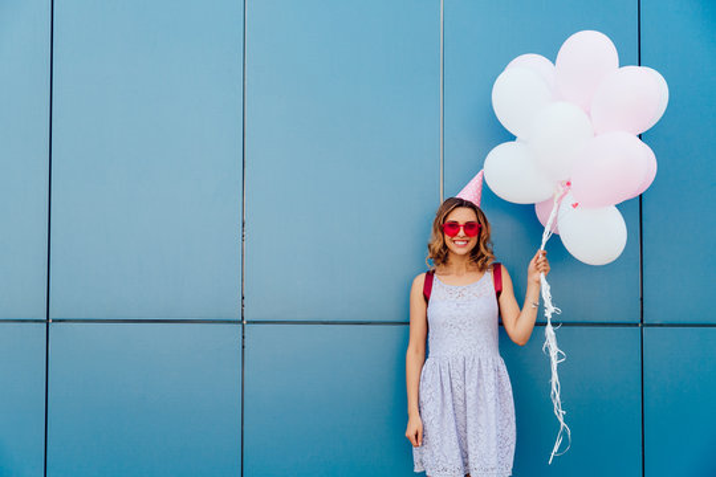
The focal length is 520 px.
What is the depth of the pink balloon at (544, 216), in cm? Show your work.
Edge pixels: (543, 201), (555, 233)
True span ≈ 16.0 cm
Apparent span = sqrt((555 - 543)^2 + (233 - 201)^2) = 34 px
Distance from the camera = focal length * true span / apparent span = 520 * 16.0 / 34 = 244.7 cm
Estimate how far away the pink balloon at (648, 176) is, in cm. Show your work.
Edge pixels: (643, 142), (630, 199)
True span ≈ 23.7 cm
Apparent span = sqrt((643 - 630)^2 + (199 - 142)^2) = 58 px
Distance from the camera = focal length * true span / apparent span = 520 * 23.7 / 58 = 212.5 cm
